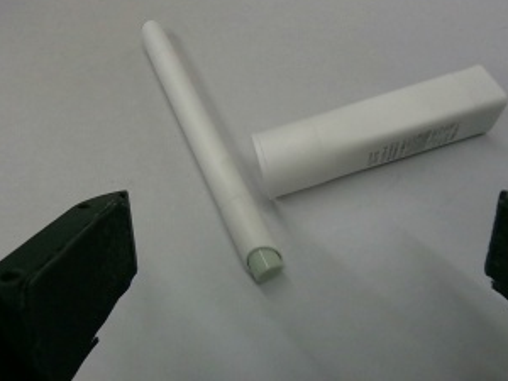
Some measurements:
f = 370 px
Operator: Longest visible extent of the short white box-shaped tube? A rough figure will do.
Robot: approximately 3 inches
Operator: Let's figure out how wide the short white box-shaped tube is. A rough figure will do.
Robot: approximately 1 inch
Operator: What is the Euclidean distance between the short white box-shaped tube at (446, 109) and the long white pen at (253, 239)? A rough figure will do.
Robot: approximately 3 inches
